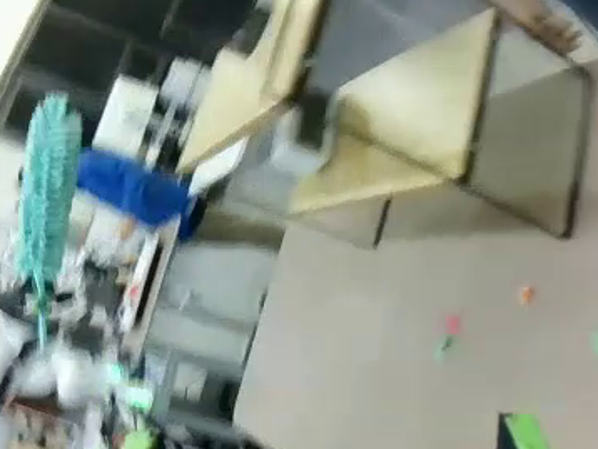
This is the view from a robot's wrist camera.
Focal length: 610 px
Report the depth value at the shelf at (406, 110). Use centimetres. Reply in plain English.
The range from the camera to the shelf at (406, 110) is 67.0 cm.
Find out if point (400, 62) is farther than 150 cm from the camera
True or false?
False.
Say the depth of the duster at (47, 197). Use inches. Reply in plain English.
From where the picture was taken, the duster at (47, 197) is about 31.1 in away.
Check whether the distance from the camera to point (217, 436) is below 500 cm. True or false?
True.
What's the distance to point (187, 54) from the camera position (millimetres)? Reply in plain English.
The depth of point (187, 54) is 5324 mm.
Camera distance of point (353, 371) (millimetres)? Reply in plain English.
Point (353, 371) appears at a camera distance of 885 mm.
